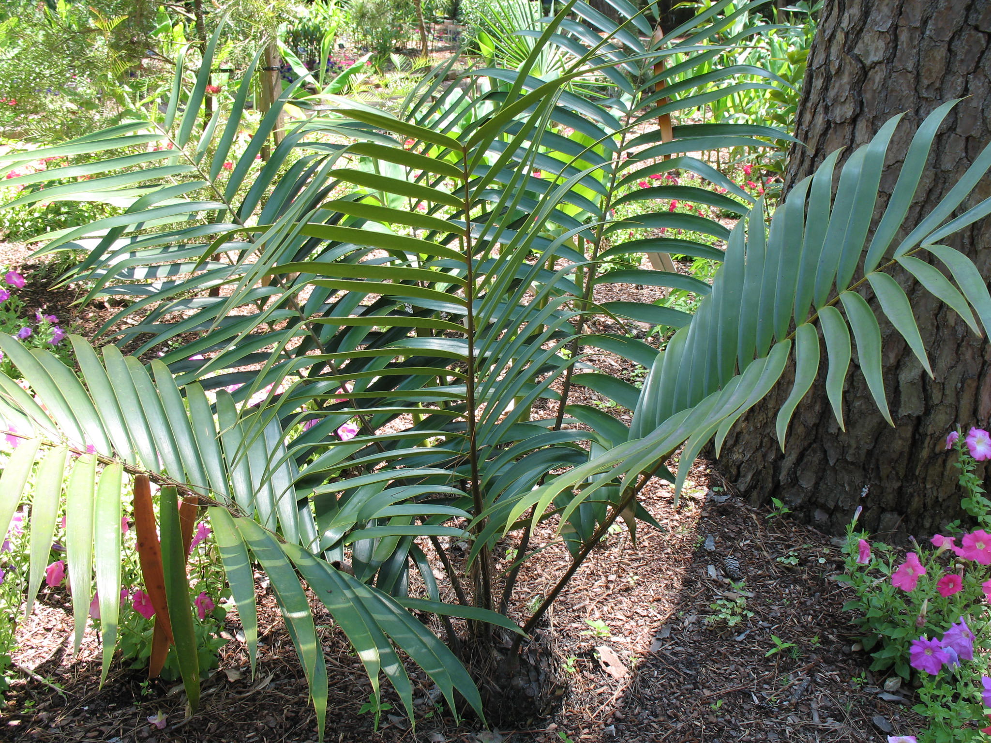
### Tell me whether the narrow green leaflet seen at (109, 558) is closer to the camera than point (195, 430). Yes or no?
Yes.

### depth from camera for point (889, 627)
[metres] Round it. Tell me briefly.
The depth of point (889, 627) is 1.8 meters.

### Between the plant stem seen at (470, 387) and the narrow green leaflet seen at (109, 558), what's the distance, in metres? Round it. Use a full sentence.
Measured in 3D, the distance from the plant stem seen at (470, 387) to the narrow green leaflet seen at (109, 558) is 0.5 meters.

